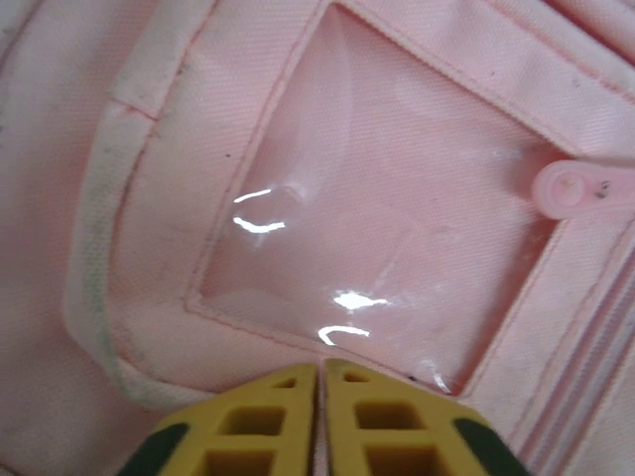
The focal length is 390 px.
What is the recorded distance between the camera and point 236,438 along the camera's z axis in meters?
0.06

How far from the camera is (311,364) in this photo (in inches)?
3.49

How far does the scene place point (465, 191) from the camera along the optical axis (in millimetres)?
103

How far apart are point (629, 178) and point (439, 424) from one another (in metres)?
0.09

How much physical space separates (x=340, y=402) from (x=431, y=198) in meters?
0.06

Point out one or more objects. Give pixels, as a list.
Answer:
- clear window pocket [398,199]

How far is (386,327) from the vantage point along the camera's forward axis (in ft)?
0.34

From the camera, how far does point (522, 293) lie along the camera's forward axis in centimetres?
10.9

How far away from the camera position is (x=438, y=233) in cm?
10.3

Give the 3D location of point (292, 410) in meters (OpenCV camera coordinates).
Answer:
(-0.004, 0.031, 0.068)

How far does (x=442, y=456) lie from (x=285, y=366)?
0.04 metres

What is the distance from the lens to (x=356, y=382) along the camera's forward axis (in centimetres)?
8.1

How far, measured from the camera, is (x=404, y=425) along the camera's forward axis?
72mm

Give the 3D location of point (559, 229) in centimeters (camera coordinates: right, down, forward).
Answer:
(6.9, -0.2, 10.8)

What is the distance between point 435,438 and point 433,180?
6.3 centimetres
